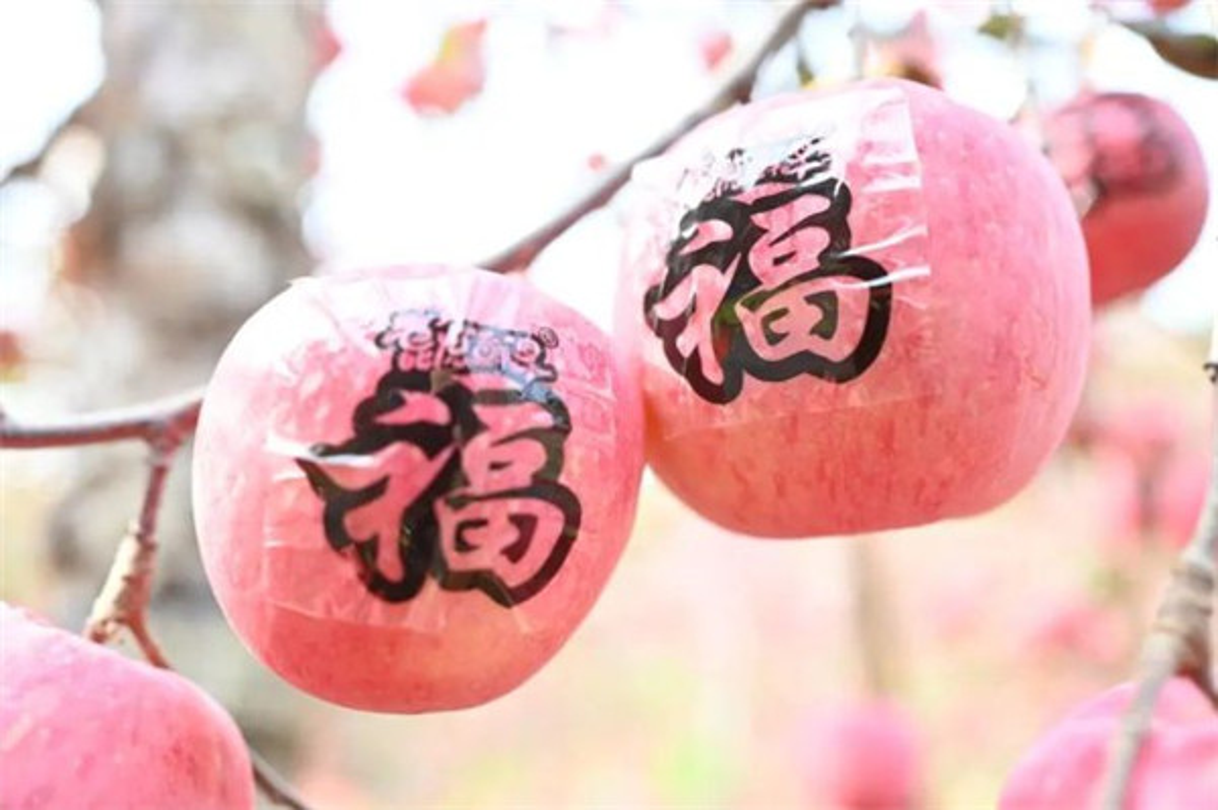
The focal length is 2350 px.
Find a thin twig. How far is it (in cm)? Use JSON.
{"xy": [137, 563], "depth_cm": 47.0}
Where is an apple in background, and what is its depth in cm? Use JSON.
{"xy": [853, 311], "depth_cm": 41.4}
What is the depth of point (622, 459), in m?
0.418
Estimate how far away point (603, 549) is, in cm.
41.6
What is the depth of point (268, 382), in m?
0.407
